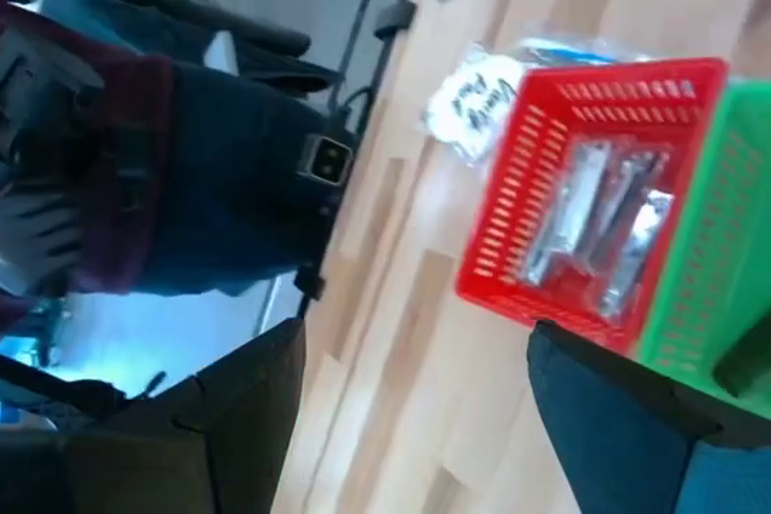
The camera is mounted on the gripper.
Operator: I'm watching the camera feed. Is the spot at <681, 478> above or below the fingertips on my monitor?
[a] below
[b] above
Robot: a
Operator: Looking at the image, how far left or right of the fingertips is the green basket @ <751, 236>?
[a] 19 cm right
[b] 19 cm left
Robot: a
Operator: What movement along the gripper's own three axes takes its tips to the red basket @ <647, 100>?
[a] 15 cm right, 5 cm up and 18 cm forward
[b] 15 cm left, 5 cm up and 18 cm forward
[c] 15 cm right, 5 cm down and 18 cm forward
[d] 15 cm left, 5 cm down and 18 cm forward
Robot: a
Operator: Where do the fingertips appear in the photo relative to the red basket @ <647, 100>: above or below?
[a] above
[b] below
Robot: b
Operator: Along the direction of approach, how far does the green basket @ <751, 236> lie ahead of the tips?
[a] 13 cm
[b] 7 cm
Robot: a
